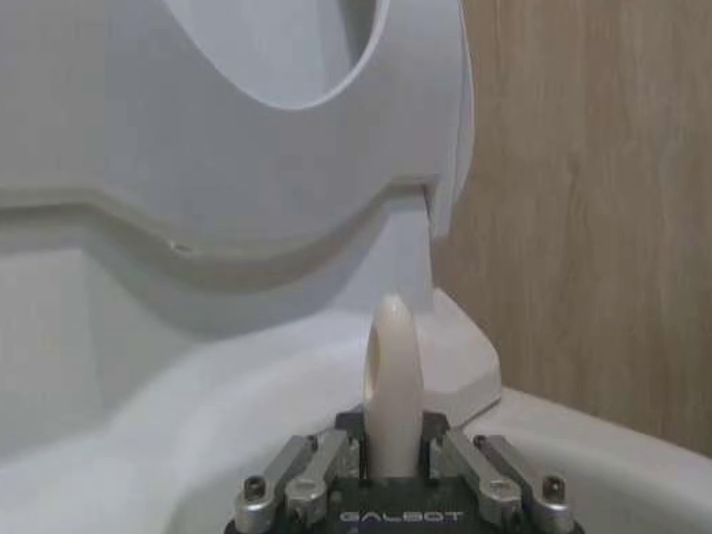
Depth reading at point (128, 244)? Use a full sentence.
The distance from the camera to point (128, 244) comes out to 22.1 centimetres.
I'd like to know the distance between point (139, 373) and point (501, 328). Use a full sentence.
A string stretched from point (139, 373) to point (501, 328) would measure 64.3 centimetres.
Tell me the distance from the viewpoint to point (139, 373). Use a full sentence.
From the look of it, point (139, 373) is 21.7 centimetres from the camera.
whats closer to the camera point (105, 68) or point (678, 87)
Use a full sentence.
When point (105, 68) and point (678, 87) are compared by distance to the camera, the closer is point (105, 68).
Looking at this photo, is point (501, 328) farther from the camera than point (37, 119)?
Yes
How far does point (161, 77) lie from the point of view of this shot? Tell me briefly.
The camera sees point (161, 77) at a depth of 20.6 centimetres.
